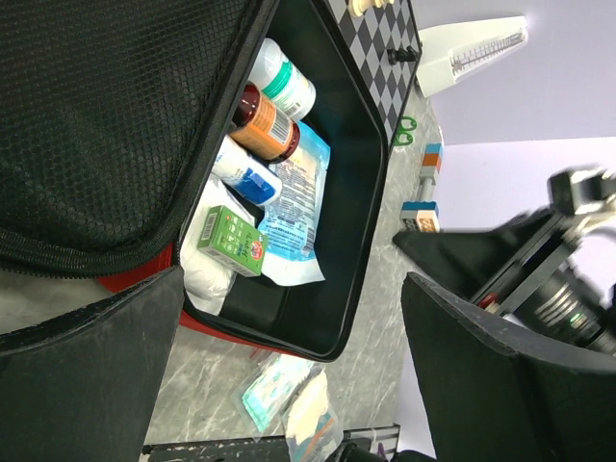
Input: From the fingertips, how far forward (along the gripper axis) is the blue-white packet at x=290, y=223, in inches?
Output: About 6.4 inches.
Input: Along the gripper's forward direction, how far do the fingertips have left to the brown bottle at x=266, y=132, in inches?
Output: About 6.8 inches.
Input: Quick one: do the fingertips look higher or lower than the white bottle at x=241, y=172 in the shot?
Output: Lower.
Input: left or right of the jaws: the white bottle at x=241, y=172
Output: Left.
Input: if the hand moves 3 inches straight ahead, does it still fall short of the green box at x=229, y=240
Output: Yep.
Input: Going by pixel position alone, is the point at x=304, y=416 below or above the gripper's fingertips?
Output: Below.
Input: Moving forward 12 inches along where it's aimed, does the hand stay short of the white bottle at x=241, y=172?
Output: Nope.
